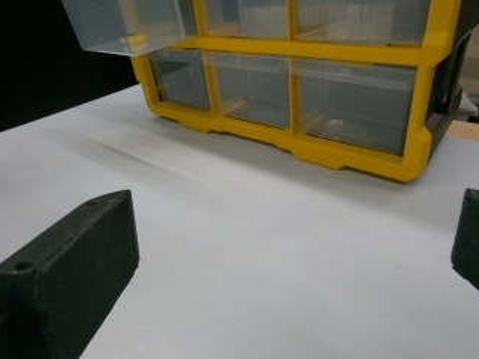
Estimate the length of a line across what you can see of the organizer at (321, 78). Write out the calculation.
Physical span ≈ 40.6 cm
Opposite edges: (144, 91), (460, 91)
Apparent span = 460 - 144 = 316 px
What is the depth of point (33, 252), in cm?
6.3
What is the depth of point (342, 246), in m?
0.245
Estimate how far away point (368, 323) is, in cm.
19.0
